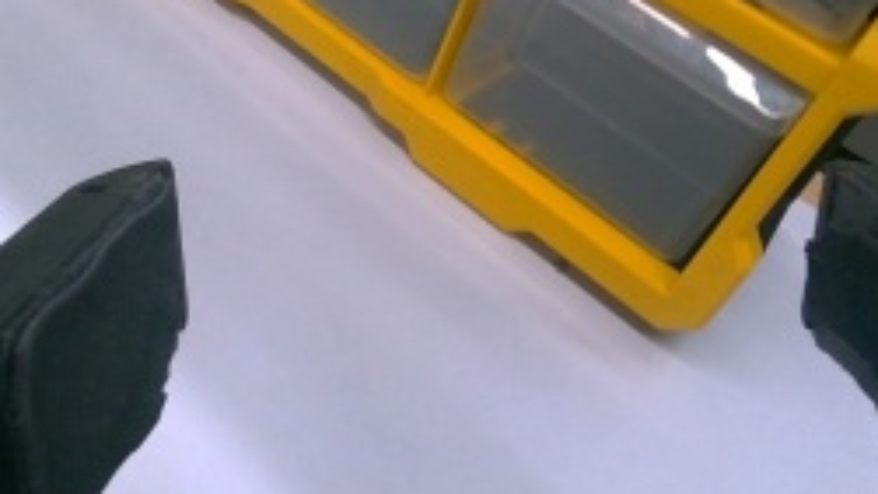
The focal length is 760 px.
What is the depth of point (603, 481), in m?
0.228
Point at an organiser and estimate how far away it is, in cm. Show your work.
Location: (631, 103)
Opposite edges: (479, 5), (744, 182)
Size in the image = √((744 - 479)² + (182 - 5)²) = 319 px
Real size ≈ 11.2 cm
Depth = focal length · real size / size in the image = 760 · 11.2 / 319 = 26.7 cm
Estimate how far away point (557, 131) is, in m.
0.282
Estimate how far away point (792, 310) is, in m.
0.325
